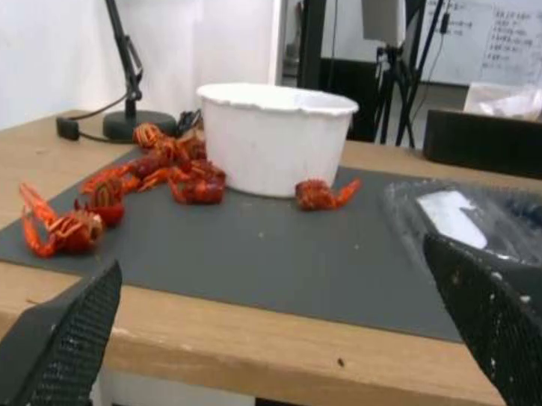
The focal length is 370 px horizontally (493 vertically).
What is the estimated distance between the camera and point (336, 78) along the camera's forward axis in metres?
2.658

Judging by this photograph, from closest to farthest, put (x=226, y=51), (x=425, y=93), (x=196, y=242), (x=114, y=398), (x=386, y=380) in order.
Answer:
1. (x=386, y=380)
2. (x=196, y=242)
3. (x=226, y=51)
4. (x=114, y=398)
5. (x=425, y=93)

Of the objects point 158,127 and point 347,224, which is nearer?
point 347,224

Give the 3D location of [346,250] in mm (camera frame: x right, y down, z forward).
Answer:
(75, 36, 375)

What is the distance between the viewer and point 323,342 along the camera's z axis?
0.256 metres

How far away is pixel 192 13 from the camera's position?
2.667ft

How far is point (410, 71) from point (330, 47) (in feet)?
2.643

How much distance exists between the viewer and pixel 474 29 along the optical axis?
2.505 m

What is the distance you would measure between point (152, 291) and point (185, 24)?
650mm

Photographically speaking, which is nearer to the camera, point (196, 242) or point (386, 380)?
point (386, 380)

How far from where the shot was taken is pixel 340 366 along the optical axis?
23.6cm

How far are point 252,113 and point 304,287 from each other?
0.192 m

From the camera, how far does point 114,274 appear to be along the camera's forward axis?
0.110 meters

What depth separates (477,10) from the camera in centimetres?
247.3

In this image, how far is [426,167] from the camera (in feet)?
2.329

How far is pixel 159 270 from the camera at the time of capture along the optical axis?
30.5 cm

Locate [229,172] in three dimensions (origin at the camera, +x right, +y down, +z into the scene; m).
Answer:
(-0.055, -0.029, 0.479)

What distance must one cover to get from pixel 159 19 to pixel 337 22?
2.019m

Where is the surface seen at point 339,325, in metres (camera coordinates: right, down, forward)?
(0.050, 0.068, 0.273)

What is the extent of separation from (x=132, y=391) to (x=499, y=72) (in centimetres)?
267.1

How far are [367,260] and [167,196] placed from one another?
24.0 cm

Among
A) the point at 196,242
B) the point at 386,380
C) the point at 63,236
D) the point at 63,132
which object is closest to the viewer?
the point at 386,380

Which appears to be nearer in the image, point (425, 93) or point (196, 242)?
point (196, 242)
